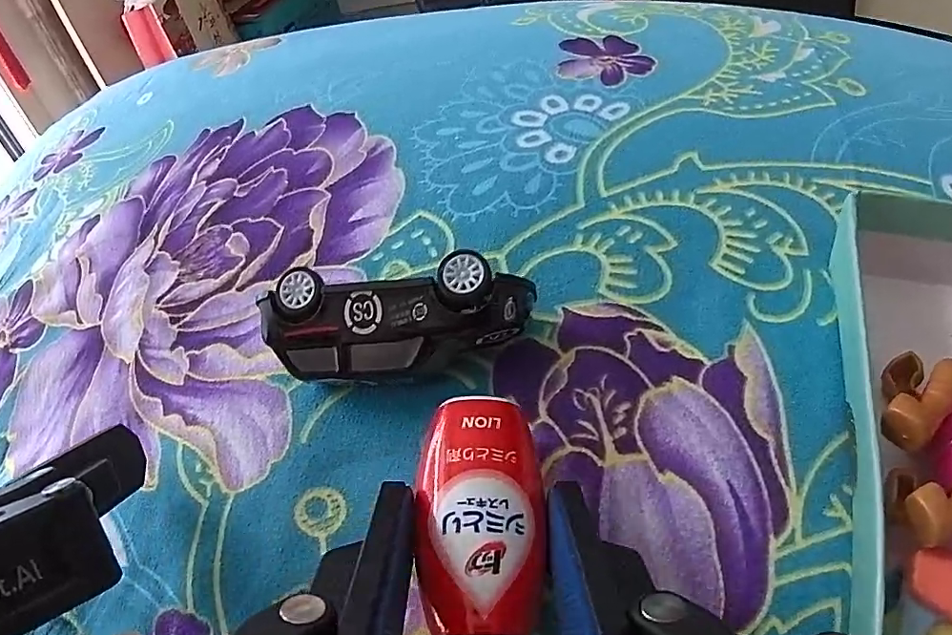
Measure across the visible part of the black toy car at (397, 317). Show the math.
Actual span ≈ 7.1 cm
Edges: (263, 333), (536, 301)
Span in the image = sqrt((536 - 263)^2 + (333 - 301)^2) = 275 px
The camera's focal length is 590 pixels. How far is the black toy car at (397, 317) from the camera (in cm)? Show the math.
Distance from the camera = focal length * actual span / span in the image = 590 * 7.1 / 275 = 15.2 cm
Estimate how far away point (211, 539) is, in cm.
14.1
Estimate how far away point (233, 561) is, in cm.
13.6
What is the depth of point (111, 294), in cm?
21.6
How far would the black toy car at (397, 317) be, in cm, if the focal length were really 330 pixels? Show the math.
Distance from the camera = focal length * actual span / span in the image = 330 * 7.1 / 275 = 8.5 cm
